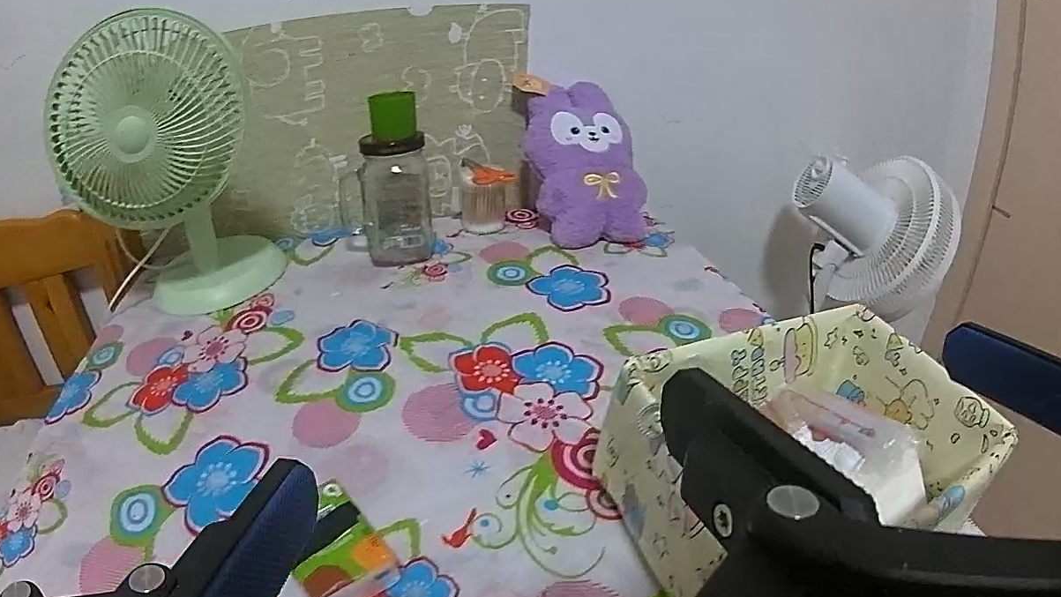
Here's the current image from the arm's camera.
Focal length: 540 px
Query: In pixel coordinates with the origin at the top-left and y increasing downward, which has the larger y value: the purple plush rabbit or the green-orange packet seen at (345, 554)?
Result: The green-orange packet
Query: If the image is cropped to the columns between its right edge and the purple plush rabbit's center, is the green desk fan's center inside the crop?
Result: No
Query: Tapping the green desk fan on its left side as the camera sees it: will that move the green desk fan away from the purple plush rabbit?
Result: No
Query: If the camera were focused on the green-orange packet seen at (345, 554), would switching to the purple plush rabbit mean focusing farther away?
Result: Yes
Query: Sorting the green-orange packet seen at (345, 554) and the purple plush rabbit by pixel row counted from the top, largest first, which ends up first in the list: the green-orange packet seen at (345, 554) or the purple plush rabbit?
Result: The green-orange packet
